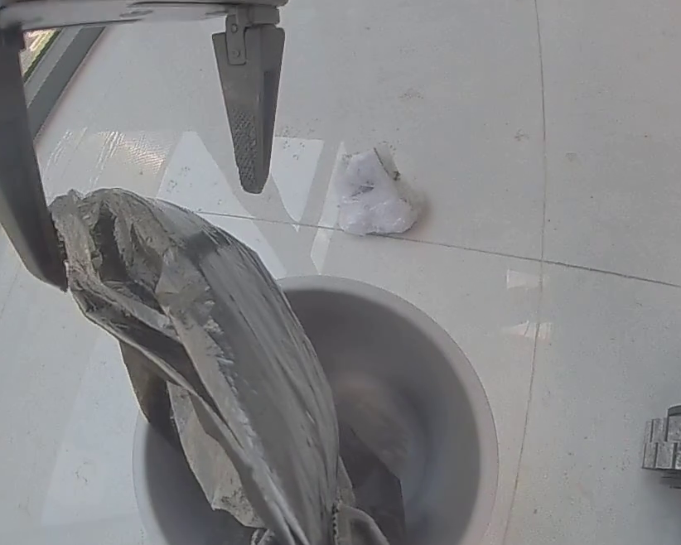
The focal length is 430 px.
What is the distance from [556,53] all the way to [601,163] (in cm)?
24.4

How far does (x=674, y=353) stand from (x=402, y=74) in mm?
593

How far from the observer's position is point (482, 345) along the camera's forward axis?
1.682 feet

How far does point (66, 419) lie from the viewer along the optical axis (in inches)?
20.97

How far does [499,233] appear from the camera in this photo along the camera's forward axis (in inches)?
22.44

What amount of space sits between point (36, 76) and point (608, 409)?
1.227 meters

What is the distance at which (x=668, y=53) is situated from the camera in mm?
645

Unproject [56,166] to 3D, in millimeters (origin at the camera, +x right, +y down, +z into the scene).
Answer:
(-562, -217, 746)

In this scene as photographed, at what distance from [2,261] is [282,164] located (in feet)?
1.835

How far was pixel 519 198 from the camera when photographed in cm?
58.6

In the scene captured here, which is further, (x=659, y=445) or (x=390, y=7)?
(x=390, y=7)

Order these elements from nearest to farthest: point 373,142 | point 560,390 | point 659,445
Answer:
point 659,445 < point 560,390 < point 373,142

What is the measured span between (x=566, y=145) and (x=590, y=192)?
87 millimetres

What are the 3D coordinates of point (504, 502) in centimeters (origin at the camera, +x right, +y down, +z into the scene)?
(19.0, 25.8, 43.7)

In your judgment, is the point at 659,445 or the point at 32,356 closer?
the point at 659,445

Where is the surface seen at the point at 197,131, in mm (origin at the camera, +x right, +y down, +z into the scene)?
(-250, -252, 720)

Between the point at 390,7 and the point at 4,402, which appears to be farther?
the point at 390,7

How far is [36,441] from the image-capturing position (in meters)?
0.523

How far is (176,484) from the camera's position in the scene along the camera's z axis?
0.281 metres

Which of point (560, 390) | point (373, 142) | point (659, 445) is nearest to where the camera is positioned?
point (659, 445)

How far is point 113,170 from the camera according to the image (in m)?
0.714

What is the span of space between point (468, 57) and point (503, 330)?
48.6cm

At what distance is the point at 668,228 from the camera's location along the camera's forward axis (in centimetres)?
53.8
